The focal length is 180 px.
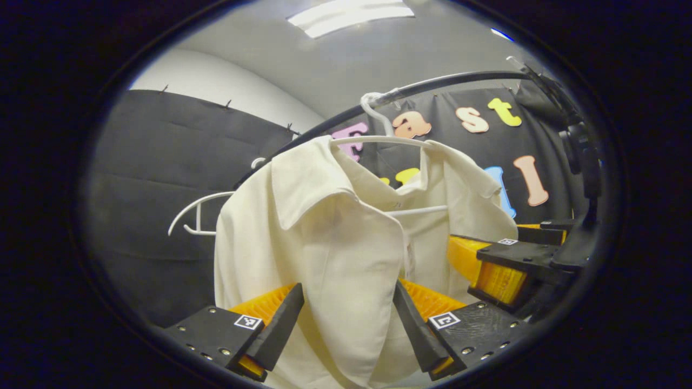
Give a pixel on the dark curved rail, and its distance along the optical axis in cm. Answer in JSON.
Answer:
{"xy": [432, 84], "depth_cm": 17.1}

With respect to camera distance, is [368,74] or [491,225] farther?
[368,74]

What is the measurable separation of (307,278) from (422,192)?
0.16 m

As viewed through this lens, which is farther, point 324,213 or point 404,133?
point 404,133

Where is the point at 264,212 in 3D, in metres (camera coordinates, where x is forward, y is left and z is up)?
(0.140, 0.071, -0.015)

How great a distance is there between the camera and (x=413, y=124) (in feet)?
3.04

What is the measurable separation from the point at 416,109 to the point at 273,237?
1.22 meters

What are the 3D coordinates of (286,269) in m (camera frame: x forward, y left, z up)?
(0.132, 0.051, -0.071)

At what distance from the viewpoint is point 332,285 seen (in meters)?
0.12

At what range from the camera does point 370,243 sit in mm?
126

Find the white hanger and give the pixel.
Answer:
(379, 140)

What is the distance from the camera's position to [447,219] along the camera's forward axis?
0.18 meters

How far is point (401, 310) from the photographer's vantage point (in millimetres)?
95

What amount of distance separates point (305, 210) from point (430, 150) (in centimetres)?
18.4

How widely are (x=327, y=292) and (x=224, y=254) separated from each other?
3.98 inches

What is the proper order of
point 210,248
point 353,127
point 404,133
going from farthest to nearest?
point 353,127 → point 404,133 → point 210,248

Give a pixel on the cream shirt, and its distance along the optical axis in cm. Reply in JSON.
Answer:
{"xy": [335, 237], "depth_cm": 12.8}

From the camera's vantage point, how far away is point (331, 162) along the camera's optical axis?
134mm

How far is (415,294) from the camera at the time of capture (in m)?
0.10

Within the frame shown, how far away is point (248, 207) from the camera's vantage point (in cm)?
14.0
